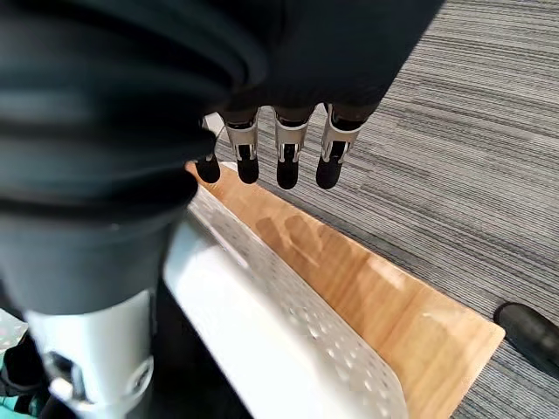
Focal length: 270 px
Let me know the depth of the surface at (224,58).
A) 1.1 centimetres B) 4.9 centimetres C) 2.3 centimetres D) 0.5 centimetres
B) 4.9 centimetres

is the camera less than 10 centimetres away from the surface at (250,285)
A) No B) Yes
B) Yes

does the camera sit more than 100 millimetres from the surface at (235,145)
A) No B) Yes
B) Yes

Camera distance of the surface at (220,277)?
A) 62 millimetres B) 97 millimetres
A) 62 millimetres

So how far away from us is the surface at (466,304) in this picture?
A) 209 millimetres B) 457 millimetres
B) 457 millimetres

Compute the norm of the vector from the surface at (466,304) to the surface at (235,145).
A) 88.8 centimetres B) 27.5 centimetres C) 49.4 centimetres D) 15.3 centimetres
C) 49.4 centimetres

